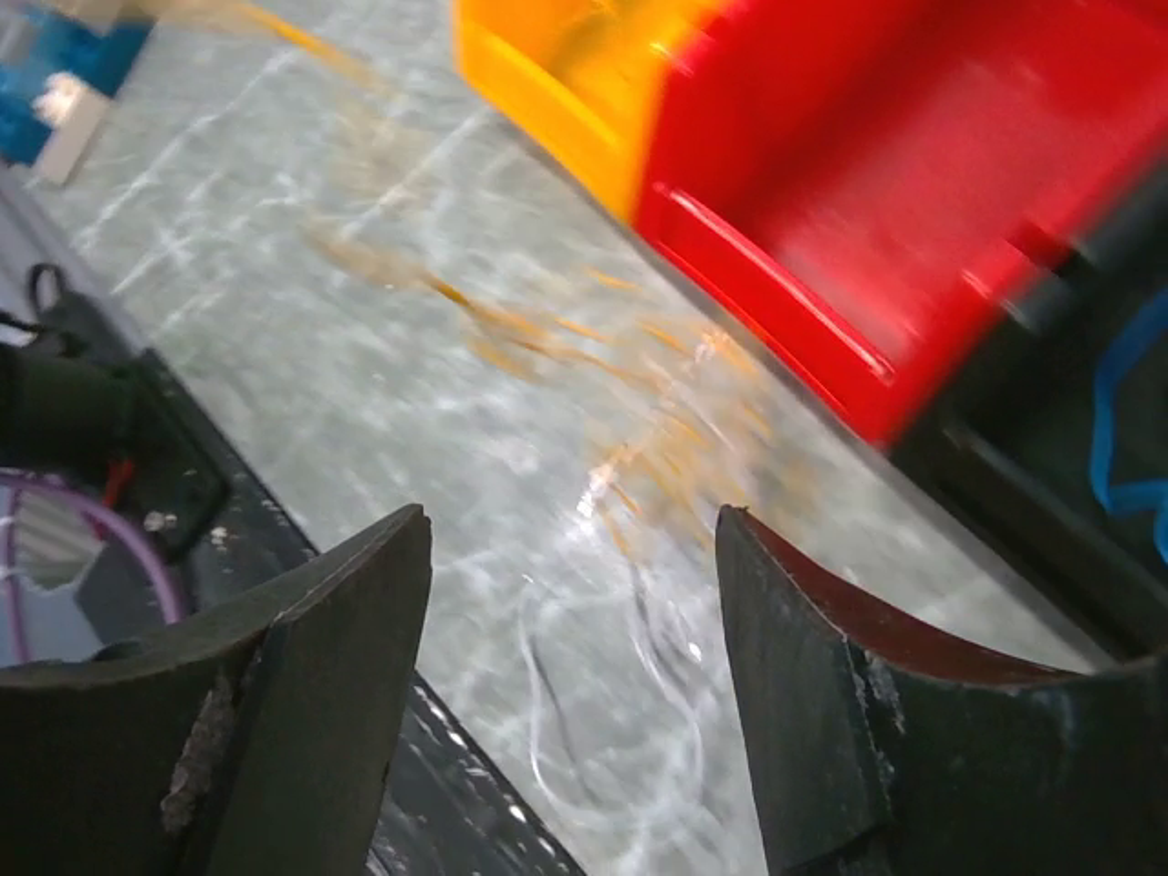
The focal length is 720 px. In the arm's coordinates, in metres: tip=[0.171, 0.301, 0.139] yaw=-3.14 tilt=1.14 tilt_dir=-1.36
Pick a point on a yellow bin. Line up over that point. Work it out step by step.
Yellow bin: at (573, 68)
Where the gripper would land: (731, 553)
Error right in the picture ≈ -0.061 m
Error up in the picture ≈ 0.215 m
Picture right, in the arm's axes = (cos(yaw), sin(yaw)) = (cos(-3.14), sin(-3.14)) = (-1.000, -0.002)
Picture up, in the arm's axes = (-sin(yaw), cos(yaw)) = (0.002, -1.000)
Move = error right × picture right + error up × picture up = -0.061 × (-1.000, -0.002) + 0.215 × (0.002, -1.000) = (0.061, -0.215) m
Goal = tip + move = (0.171, 0.301) + (0.061, -0.215) = (0.232, 0.086) m
Distance to move = √(0.061² + (-0.215)²) = 0.223 m
Lined up before the move (within 0.02 m)? 0.223 ≥ 0.02, so no
